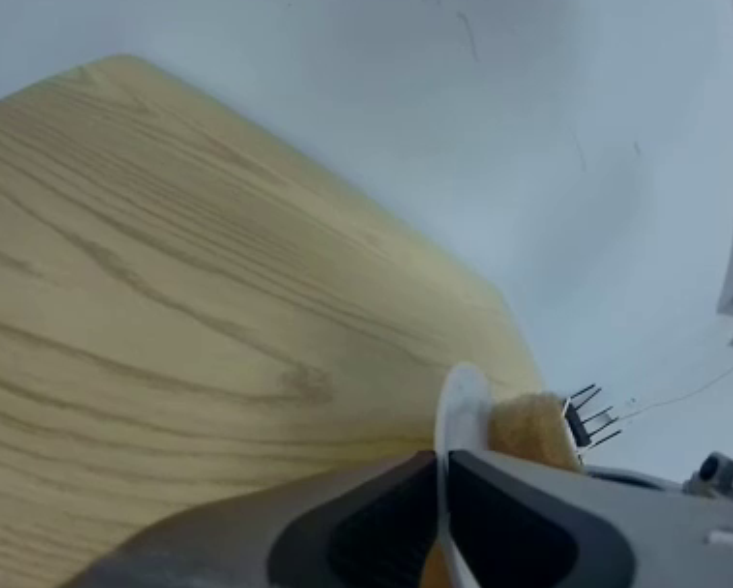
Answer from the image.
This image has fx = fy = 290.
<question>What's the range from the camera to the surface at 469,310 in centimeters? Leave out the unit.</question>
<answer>34.0</answer>
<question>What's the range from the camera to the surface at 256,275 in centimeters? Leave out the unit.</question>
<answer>17.8</answer>
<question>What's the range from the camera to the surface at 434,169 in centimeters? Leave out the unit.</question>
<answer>32.8</answer>
